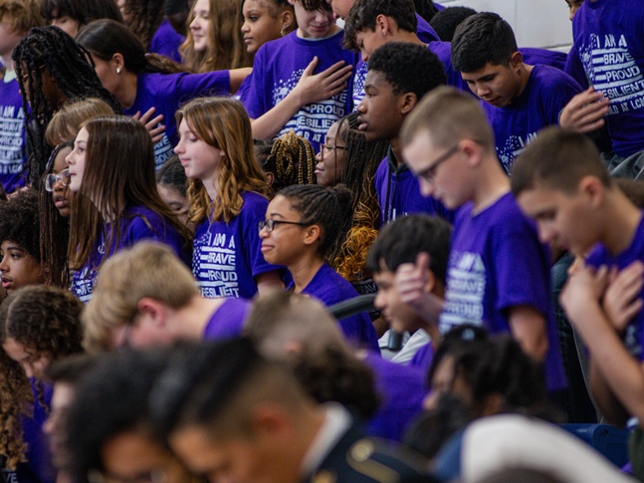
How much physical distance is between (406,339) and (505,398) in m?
3.56

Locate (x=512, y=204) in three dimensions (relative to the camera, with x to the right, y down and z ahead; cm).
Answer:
(49, -10, 705)

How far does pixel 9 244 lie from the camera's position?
37.0 feet

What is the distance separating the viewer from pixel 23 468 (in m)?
9.05

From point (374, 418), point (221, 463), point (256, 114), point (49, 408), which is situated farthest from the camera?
point (256, 114)

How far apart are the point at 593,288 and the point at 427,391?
47cm

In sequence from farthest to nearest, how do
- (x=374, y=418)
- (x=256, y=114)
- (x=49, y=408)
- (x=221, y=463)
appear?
(x=256, y=114) → (x=49, y=408) → (x=374, y=418) → (x=221, y=463)

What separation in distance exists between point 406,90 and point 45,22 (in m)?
5.01

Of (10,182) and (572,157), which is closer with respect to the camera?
(572,157)

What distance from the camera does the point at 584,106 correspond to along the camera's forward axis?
30.9 feet

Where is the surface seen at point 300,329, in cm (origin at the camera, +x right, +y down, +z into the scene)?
(-5, 21, 637)

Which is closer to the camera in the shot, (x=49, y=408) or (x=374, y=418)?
(x=374, y=418)

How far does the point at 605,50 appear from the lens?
31.7ft

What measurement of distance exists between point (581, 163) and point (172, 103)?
6.43 meters

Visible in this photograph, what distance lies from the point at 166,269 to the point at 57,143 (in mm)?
4074

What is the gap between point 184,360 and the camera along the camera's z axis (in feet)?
17.0

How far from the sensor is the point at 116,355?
18.6ft

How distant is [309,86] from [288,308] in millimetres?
5216

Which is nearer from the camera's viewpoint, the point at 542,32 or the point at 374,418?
the point at 374,418

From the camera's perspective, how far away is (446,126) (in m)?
7.06

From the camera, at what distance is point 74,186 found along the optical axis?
33.2 feet

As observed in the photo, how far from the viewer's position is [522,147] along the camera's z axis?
10.0m

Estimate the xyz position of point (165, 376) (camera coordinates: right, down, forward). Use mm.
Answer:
(-297, 257, 5173)
